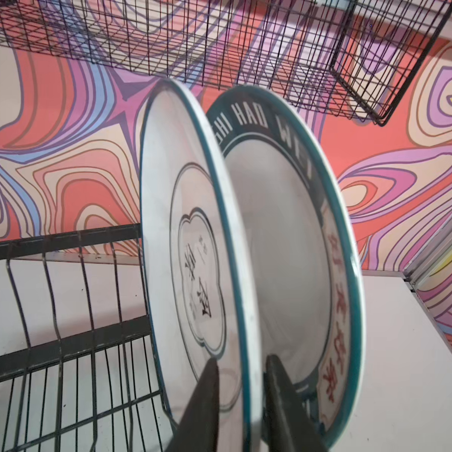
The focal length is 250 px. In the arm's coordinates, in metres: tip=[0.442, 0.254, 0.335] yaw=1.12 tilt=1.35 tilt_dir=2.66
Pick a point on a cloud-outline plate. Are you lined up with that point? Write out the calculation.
Cloud-outline plate: at (190, 254)
Going straight down, the gripper lands at: (235, 370)
Error right in the image ≈ -0.028 m
Error up in the image ≈ 0.078 m
Image right, in the arm's axes = (cos(yaw), sin(yaw)) = (cos(1.12), sin(1.12)) = (0.436, 0.900)
Image up, in the arm's axes = (-sin(yaw), cos(yaw)) = (-0.900, 0.436)
Move = error right * image right + error up * image up = -0.028 * (0.436, 0.900) + 0.078 * (-0.900, 0.436) = (-0.082, 0.009) m
Target = tip + move = (0.442, 0.254) + (-0.082, 0.009) = (0.360, 0.263) m
Length of the move = sqrt((-0.082)^2 + 0.009^2) = 0.082 m
Lined up (within 0.02 m)? 0.082 >= 0.02, so no
